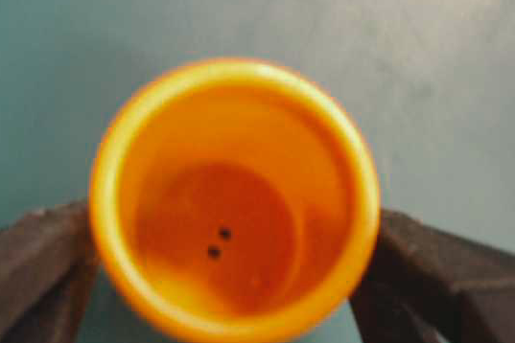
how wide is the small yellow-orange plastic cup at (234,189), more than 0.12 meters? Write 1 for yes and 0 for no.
0
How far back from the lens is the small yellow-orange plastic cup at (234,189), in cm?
18
